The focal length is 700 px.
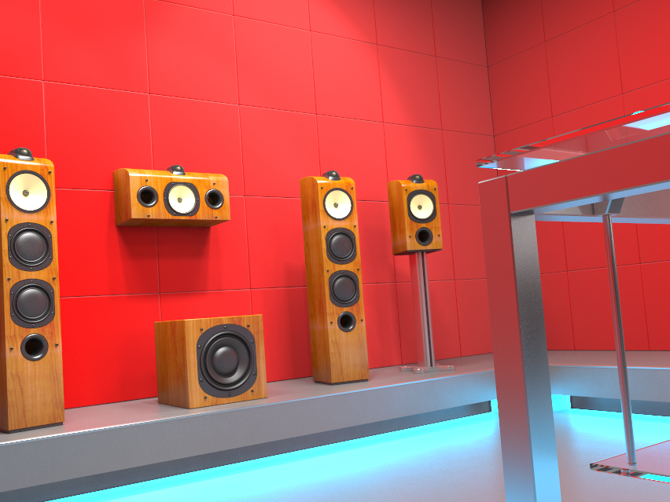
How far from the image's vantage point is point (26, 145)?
123 inches

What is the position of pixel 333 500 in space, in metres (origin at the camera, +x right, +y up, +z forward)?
(0.00, -0.80, 2.22)

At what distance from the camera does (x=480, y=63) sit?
16.2 ft

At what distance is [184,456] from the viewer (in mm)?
2567

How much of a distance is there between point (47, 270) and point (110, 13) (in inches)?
58.4

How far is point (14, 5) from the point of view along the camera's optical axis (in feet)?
10.4

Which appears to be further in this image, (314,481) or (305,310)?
(305,310)

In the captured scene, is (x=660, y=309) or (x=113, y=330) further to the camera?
(x=660, y=309)

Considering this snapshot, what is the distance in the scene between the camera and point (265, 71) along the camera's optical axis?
3.90m

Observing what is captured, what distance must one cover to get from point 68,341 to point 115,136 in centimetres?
100

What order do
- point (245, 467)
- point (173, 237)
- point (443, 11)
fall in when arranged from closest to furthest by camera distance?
point (245, 467) → point (173, 237) → point (443, 11)

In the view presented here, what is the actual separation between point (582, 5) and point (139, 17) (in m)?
2.66

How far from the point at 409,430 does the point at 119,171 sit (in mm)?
1852

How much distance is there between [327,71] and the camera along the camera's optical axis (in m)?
4.15

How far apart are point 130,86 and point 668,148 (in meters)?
3.39

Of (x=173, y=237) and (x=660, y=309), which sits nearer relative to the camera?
(x=173, y=237)

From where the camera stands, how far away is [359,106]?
426 centimetres

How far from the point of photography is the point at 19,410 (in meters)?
2.48

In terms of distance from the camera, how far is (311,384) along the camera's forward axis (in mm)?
3429

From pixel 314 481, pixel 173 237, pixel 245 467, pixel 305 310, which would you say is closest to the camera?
pixel 314 481

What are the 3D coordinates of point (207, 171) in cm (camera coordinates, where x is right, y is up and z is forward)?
(-66, 41, 363)

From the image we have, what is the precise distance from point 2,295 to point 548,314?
3.31m

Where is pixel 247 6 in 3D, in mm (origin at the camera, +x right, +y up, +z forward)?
(-486, 1355, 3879)
